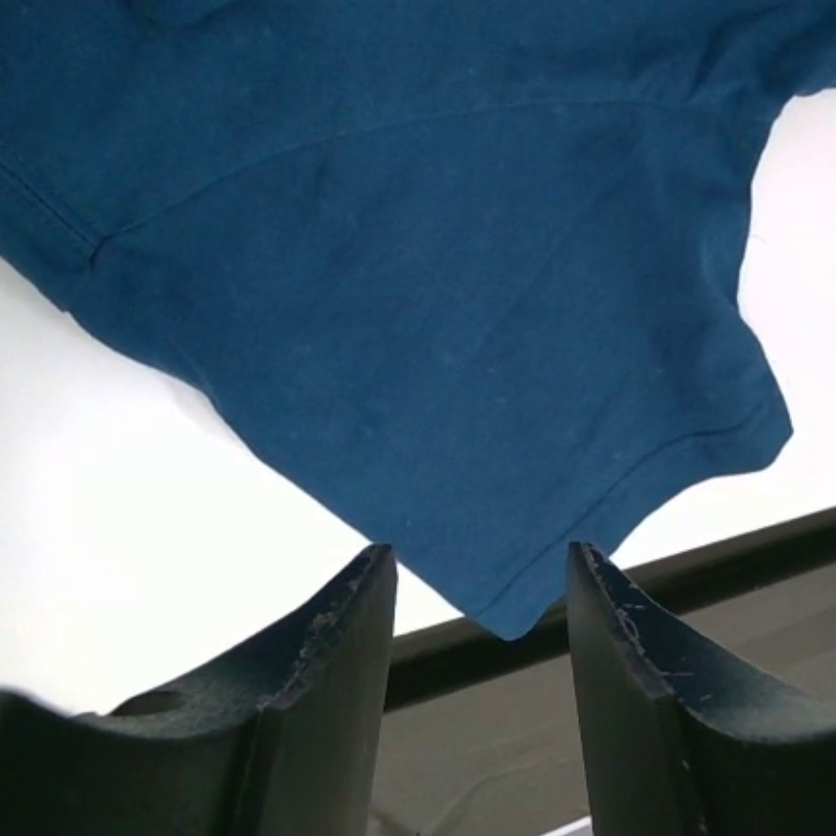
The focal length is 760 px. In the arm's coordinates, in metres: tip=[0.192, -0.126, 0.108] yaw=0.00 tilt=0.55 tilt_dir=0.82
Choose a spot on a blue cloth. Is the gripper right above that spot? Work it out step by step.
Blue cloth: pixel (430, 237)
Spot straight below the gripper: (354, 385)
Gap right in the picture: about 0.027 m
Gap up in the picture: about 0.042 m
Picture right, in the arm's axes = (cos(yaw), sin(yaw)) = (cos(0.00), sin(0.00)) = (1.000, 0.000)
Picture up, in the arm's axes = (-sin(yaw), cos(yaw)) = (0.000, 1.000)
Move = gap right * picture right + gap up * picture up = 0.027 * (1.000, 0.000) + 0.042 * (0.000, 1.000) = (0.027, 0.042) m
Goal = tip + move = (0.192, -0.126) + (0.027, 0.042) = (0.219, -0.084) m
Length of the move = sqrt(0.027^2 + 0.042^2) = 0.050 m
Lined up (within 0.02 m)? 0.050 >= 0.02, so no
